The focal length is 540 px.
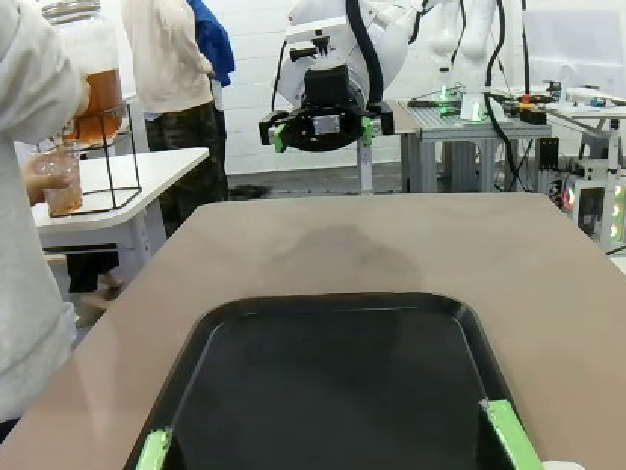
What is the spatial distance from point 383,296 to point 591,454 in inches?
10.34

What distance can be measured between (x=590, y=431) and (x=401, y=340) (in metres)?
0.190

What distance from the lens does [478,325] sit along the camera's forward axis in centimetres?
46.3

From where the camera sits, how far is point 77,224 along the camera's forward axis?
841 mm

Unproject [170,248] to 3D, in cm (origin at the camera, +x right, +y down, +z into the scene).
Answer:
(-19.4, 1.7, 72.1)

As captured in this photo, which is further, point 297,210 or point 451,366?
point 297,210

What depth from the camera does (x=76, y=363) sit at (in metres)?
0.463

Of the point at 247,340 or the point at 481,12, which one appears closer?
the point at 247,340

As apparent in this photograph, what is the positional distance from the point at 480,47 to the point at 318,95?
1.940 meters

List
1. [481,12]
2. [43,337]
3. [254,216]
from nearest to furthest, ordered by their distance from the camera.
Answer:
1. [43,337]
2. [254,216]
3. [481,12]

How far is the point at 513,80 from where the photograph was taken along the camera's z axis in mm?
3186

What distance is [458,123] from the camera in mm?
2398

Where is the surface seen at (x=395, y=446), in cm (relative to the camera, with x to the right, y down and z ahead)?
(5.8, 15.0, 36.4)

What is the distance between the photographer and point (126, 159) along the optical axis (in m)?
1.264

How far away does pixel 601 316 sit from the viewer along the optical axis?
492mm

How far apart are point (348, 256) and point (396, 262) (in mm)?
62

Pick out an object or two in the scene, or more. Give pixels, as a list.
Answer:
- jar (91,67)

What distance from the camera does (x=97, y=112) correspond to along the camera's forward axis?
873mm
